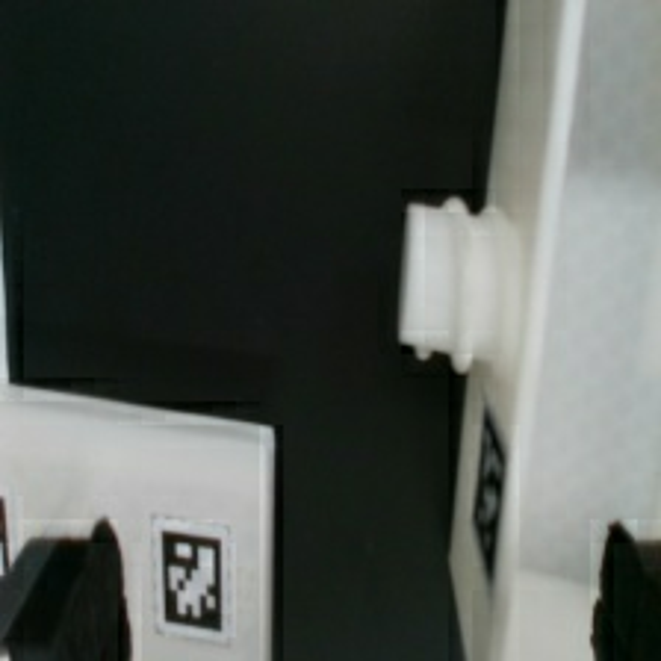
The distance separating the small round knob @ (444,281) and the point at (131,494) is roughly eleven centimetres.
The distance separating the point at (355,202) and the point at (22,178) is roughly eleven centimetres.
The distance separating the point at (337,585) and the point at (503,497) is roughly seven centimetres.
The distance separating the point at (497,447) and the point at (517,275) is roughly three centimetres.
